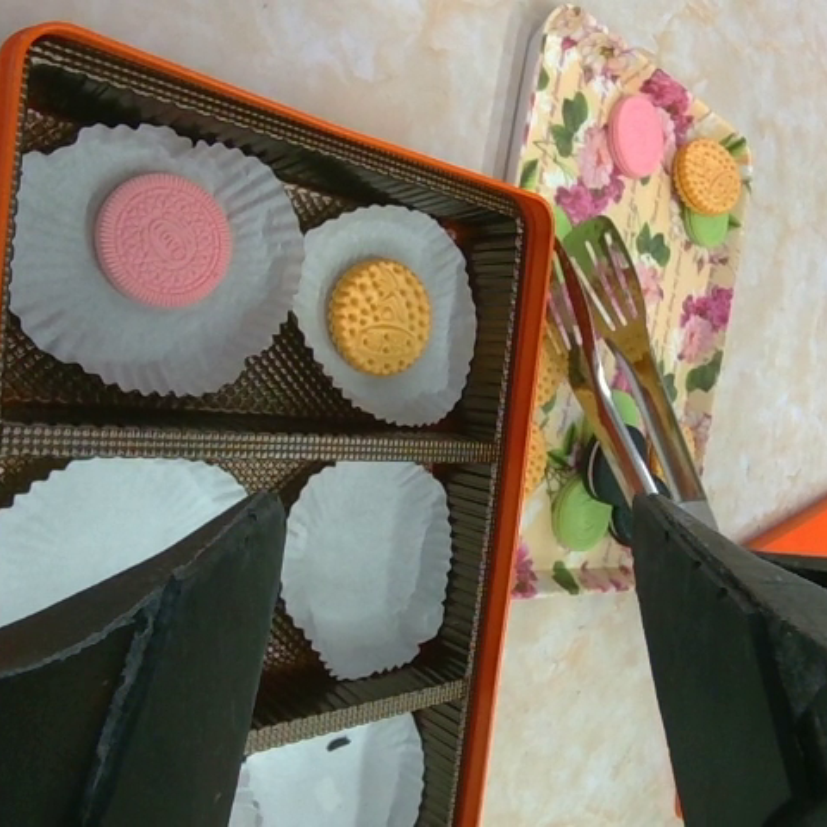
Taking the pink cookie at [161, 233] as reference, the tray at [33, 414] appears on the left side in the photo.
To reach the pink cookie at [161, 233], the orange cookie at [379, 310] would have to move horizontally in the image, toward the left.
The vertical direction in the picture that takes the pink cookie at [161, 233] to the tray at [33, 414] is down.
